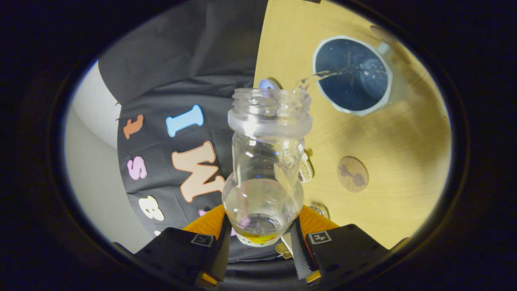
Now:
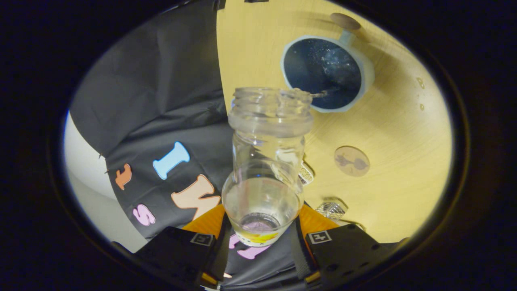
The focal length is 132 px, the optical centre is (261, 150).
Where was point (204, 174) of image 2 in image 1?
[211, 142]
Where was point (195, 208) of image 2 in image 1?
[190, 172]
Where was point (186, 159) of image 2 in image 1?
[199, 123]
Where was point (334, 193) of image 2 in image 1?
[324, 201]
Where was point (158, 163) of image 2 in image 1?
[171, 120]
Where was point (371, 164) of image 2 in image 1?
[369, 184]
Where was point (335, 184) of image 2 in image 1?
[328, 191]
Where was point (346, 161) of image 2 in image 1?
[347, 173]
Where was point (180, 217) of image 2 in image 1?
[172, 177]
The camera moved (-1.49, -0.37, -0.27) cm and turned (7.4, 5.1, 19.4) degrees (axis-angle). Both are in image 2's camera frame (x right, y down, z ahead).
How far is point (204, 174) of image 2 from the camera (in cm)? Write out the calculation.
Same point in image 1: (211, 142)
Lens distortion: too large to triangulate
Estimated depth ≈ 73.9 cm
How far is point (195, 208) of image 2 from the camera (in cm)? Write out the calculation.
Same point in image 1: (190, 172)
Lens distortion: too large to triangulate
Estimated depth ≈ 66.9 cm
